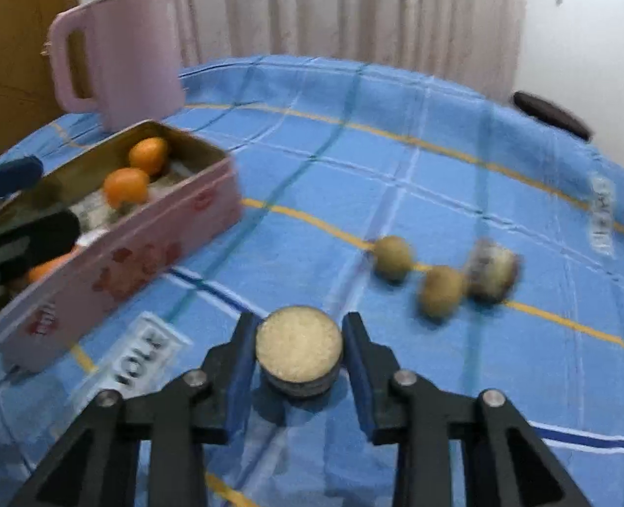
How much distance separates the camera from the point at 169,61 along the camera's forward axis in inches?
13.00

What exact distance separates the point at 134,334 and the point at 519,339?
21.6cm

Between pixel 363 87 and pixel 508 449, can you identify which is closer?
pixel 508 449

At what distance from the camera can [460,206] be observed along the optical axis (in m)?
0.221

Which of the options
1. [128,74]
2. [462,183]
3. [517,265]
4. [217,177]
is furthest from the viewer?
[128,74]

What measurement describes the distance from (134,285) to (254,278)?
0.242 ft

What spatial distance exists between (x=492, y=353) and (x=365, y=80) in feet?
1.010

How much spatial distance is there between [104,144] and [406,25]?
55.90 inches

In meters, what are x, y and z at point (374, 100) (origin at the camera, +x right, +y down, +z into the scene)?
(0.072, -0.170, 0.301)

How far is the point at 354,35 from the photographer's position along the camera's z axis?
3.408ft

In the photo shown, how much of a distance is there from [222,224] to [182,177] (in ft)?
0.291

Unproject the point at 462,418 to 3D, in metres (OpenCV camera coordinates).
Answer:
(0.041, 0.044, 0.065)

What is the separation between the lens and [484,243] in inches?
6.11

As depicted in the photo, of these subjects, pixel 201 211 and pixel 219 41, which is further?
pixel 219 41

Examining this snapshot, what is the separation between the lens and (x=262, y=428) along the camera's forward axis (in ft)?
0.369

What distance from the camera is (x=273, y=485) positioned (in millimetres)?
95

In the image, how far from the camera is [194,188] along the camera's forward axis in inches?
6.41

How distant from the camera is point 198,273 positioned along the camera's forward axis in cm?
17.0

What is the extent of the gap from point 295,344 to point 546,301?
6.73 inches

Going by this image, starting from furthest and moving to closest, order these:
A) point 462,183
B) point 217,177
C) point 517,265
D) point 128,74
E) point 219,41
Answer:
point 219,41 > point 128,74 > point 462,183 > point 217,177 > point 517,265

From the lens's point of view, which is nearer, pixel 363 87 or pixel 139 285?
pixel 139 285

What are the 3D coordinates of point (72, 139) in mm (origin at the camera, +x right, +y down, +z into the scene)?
(-369, -175, 332)

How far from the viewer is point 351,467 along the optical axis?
0.101 meters
